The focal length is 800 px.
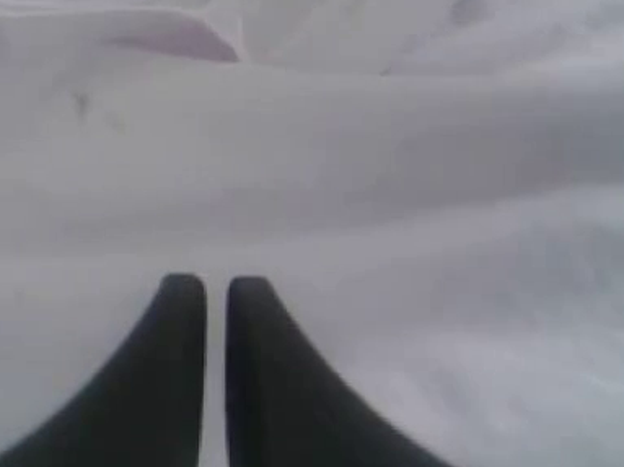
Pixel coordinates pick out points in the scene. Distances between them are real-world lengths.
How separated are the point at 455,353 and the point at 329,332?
1.52 inches

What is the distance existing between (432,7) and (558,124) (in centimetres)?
5.9

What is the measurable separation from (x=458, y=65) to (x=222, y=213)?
10.4 centimetres

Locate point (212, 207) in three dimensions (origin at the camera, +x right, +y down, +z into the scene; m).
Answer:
(-0.029, -0.008, 0.235)

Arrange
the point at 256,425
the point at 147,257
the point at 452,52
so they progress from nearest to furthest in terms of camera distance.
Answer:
the point at 256,425 < the point at 147,257 < the point at 452,52

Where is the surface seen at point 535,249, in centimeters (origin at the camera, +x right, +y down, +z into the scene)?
(7.1, 0.5, 26.7)

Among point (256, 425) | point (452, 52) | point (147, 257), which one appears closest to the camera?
point (256, 425)

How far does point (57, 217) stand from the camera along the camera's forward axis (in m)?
0.224

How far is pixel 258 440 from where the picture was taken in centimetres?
7.4

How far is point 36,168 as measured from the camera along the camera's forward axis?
0.749 feet

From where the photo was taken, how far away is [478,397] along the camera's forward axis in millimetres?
247

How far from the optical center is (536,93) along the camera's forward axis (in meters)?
0.287

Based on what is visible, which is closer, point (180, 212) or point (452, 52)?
point (180, 212)

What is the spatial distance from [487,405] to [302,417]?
0.179m

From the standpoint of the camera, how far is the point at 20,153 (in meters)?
0.230

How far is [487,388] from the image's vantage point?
0.816 ft

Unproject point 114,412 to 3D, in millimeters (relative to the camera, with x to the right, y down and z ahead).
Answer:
(-19, 17, 76)

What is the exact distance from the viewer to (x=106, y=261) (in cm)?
22.2

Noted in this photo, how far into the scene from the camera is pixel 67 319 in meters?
0.215

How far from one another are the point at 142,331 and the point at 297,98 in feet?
0.584

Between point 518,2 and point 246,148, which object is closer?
point 246,148

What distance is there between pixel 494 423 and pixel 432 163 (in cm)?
8.1
